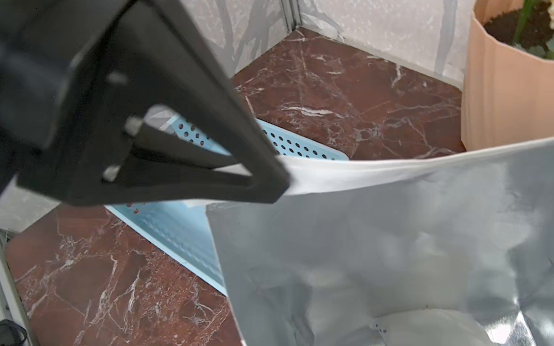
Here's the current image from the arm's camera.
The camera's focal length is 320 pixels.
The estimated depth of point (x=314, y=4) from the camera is 75.7cm.
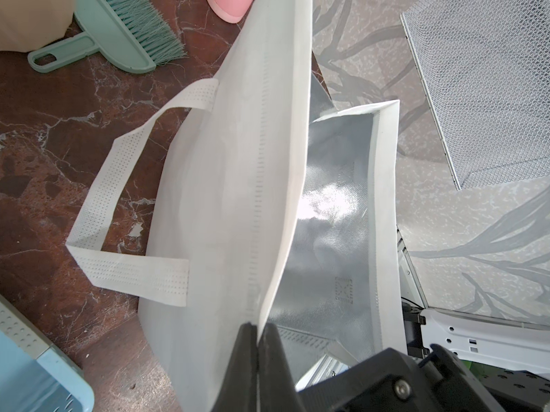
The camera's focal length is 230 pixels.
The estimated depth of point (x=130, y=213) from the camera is 29.9cm.
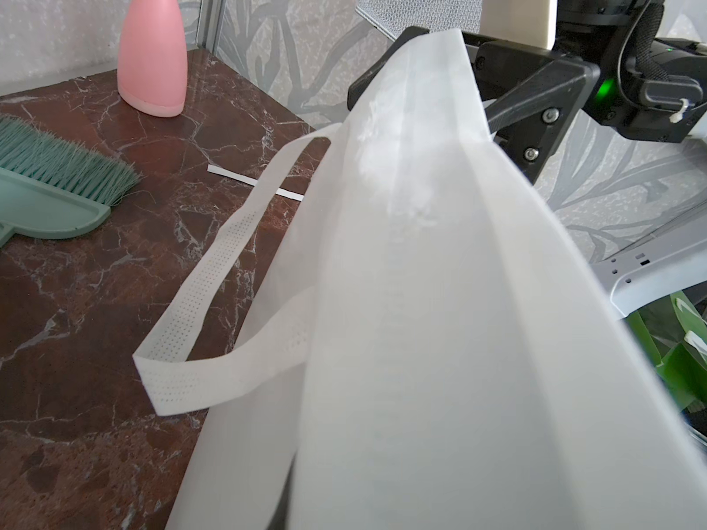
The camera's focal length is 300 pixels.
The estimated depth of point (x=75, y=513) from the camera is 17.3cm.
